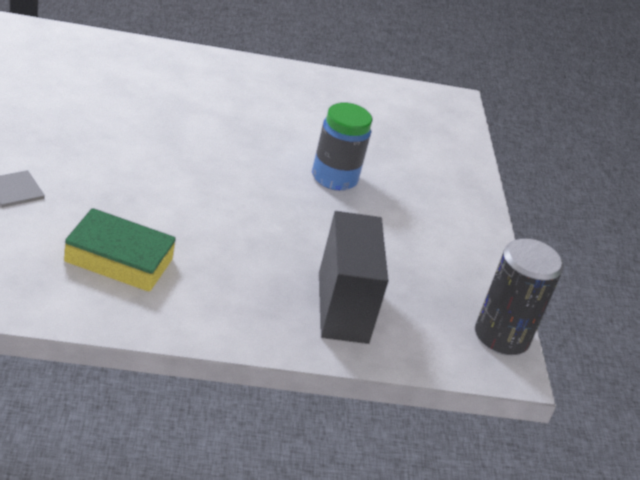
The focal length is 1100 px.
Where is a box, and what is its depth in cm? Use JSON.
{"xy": [352, 277], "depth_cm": 113.8}
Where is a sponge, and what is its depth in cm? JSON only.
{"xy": [119, 249], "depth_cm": 119.1}
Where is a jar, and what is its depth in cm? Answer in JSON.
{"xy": [342, 146], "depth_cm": 136.2}
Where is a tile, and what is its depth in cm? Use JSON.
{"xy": [19, 189], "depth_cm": 128.0}
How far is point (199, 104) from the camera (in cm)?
150.6
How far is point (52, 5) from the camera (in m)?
3.333
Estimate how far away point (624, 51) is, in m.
3.862
